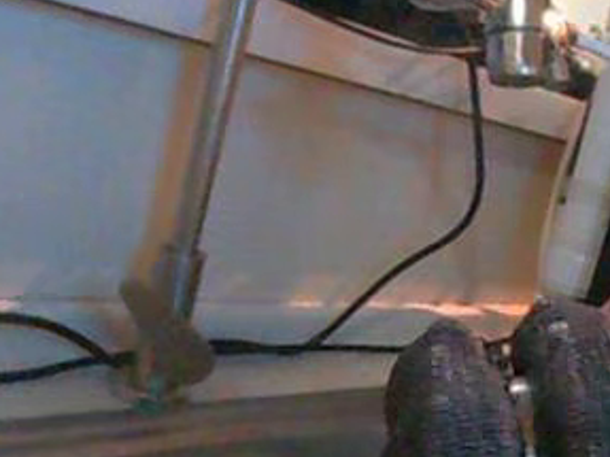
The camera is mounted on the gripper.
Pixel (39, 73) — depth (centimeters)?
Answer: Close to 47.1 cm.
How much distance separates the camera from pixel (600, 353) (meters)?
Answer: About 0.080 m from the camera.
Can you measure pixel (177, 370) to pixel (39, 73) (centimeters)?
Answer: Best guess: 16.9 cm.
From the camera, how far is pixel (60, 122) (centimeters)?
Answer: About 48.5 cm.
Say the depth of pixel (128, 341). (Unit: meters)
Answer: Estimated at 0.534 m.
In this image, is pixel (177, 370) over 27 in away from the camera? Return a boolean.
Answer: False
